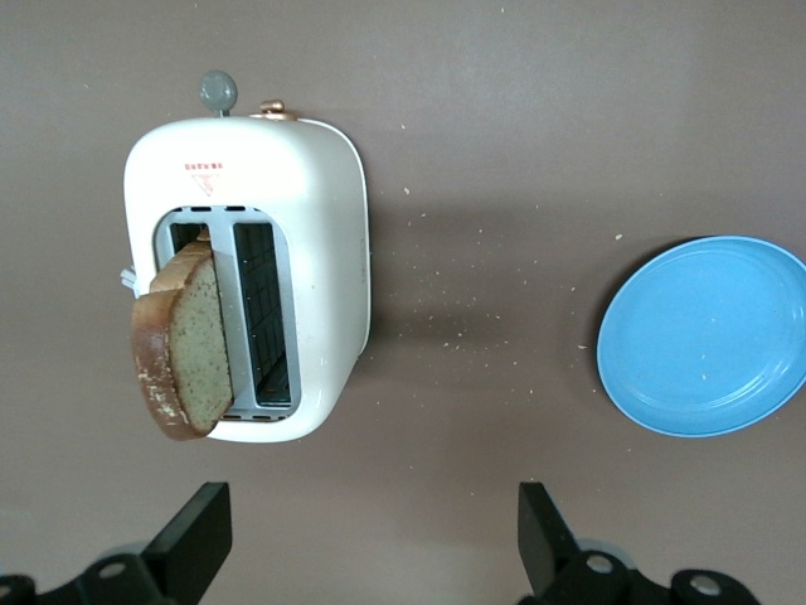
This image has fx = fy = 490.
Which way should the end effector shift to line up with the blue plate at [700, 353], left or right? Right.
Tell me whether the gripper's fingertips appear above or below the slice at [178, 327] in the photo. Below.
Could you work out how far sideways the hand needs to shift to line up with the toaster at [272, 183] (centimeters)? 7.0 centimeters to the left.
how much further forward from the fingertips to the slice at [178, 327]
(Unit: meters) Around 0.103 meters.
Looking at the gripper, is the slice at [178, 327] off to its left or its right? Left.
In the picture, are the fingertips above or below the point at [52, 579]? Above.
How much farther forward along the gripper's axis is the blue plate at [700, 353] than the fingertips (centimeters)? Around 30.2 centimeters.
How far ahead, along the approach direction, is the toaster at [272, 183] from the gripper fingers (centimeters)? Around 13.6 centimeters.
